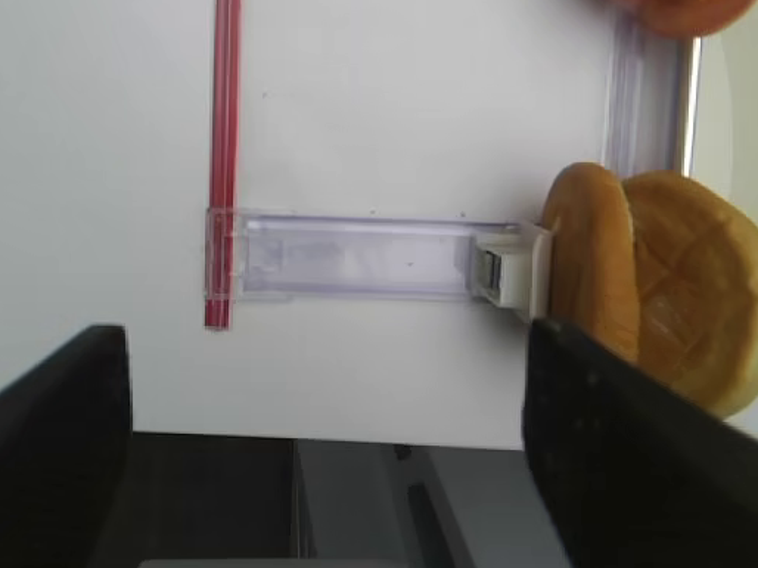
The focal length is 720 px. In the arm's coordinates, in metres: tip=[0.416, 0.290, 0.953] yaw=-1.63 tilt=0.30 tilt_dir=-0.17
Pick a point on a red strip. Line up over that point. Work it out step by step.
Red strip: at (224, 143)
Going straight down, the gripper lands at: (306, 236)
Offset right in the image ≈ -0.034 m
Offset up in the image ≈ 0.040 m
Image right, in the arm's axes = (cos(yaw), sin(yaw)) = (cos(-1.63), sin(-1.63)) = (-0.059, -0.998)
Image up, in the arm's axes = (-sin(yaw), cos(yaw)) = (0.998, -0.059)
Move = offset right × image right + offset up × image up = -0.034 × (-0.059, -0.998) + 0.040 × (0.998, -0.059) = (0.042, 0.032) m
Target = tip + move = (0.416, 0.290) + (0.042, 0.032) = (0.458, 0.322) m
Length of the move = √(0.042² + 0.032²) = 0.053 m
Lined up already (within 0.02 m)? 0.053 ≥ 0.02, so no
